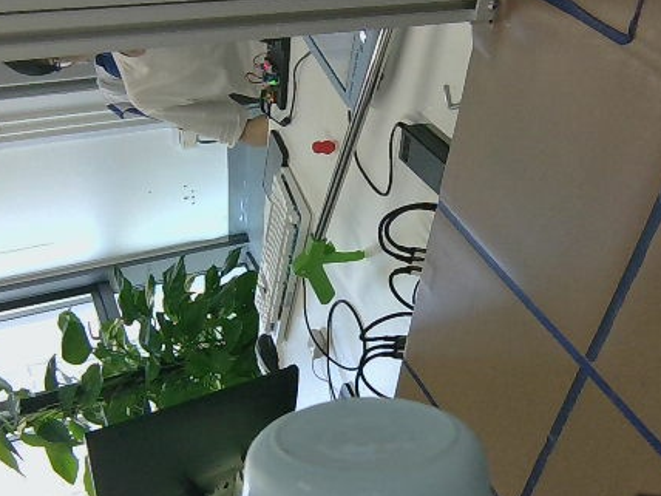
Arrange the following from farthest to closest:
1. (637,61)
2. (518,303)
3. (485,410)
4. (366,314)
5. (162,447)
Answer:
(366,314)
(162,447)
(485,410)
(518,303)
(637,61)

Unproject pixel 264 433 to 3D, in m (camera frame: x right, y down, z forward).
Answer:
(-0.015, 0.044, 0.170)

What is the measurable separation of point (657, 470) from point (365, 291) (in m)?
0.642

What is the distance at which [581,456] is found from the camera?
0.614 m

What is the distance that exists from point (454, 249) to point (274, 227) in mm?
711

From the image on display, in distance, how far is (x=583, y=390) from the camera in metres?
0.595

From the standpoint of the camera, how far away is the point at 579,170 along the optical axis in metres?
0.548

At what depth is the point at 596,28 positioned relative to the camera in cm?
50.2

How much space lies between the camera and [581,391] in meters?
0.598

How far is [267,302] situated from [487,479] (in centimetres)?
141.4

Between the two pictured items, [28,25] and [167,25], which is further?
[167,25]

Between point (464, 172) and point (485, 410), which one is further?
point (485, 410)

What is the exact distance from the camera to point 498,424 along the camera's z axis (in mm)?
728

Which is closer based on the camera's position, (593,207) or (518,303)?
(593,207)

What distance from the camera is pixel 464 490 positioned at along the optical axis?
15.1cm

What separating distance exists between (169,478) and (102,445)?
0.159 m

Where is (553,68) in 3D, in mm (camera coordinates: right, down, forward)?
(172, -138, 551)

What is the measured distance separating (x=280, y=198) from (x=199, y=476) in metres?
0.511

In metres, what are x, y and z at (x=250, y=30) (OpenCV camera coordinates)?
(-0.056, -0.153, 0.509)

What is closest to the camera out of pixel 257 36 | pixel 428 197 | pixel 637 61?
pixel 637 61

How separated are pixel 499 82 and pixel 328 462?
519 millimetres

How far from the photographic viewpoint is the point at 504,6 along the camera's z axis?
58.5cm

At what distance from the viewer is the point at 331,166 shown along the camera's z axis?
1.168 meters
